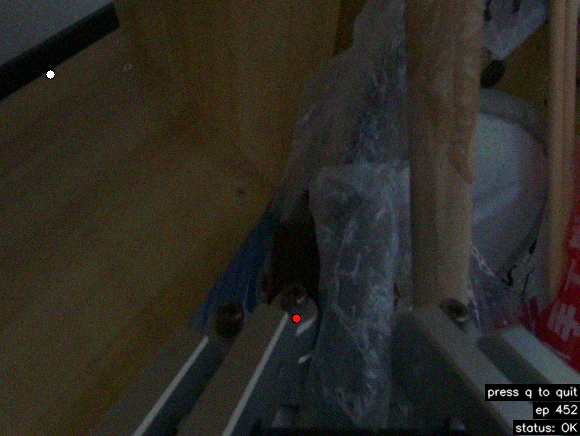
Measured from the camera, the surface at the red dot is 9.3 cm away.
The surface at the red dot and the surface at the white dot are 54.1 cm apart.
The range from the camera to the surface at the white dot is 46.4 cm.
